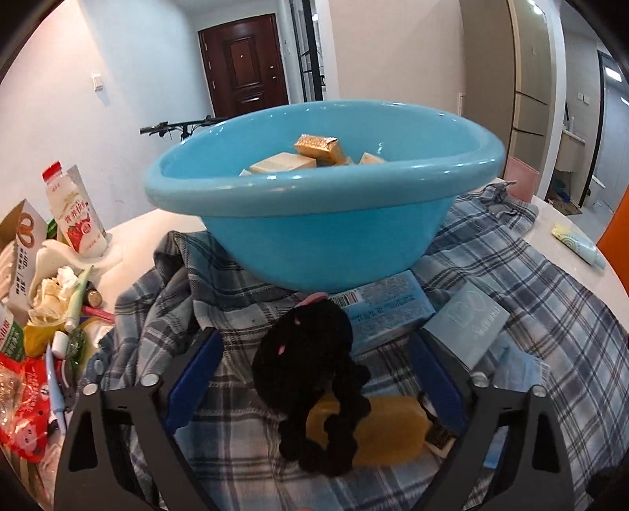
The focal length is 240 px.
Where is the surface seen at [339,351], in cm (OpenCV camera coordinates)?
(1.3, 4.3, 11.2)

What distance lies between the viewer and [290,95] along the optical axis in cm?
299.5

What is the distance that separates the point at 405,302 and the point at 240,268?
14.8 centimetres

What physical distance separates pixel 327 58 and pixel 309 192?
5.228ft

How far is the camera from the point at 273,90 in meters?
3.001

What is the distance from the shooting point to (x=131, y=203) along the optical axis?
1.002m

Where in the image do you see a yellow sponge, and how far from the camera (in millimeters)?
[385,436], 87 millimeters

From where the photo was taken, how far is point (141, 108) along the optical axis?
1.033 metres

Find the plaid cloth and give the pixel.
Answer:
(550, 314)

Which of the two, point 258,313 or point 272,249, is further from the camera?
point 258,313

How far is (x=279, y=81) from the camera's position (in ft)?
9.577

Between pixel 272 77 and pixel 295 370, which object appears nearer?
pixel 295 370

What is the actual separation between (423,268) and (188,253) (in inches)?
7.70

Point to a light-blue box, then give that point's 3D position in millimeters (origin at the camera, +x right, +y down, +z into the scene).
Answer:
[465,324], at (103, 41, 136)

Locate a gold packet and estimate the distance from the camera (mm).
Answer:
(320, 147), 244 mm

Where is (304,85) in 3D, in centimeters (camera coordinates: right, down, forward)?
(-9.5, -206.1, 225.3)

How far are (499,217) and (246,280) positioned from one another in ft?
1.007

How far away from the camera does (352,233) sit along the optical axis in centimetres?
11.9

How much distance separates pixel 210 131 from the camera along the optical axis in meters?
0.237

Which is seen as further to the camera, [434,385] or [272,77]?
[272,77]

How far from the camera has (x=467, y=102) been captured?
1.152m

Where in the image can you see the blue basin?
(326, 219)
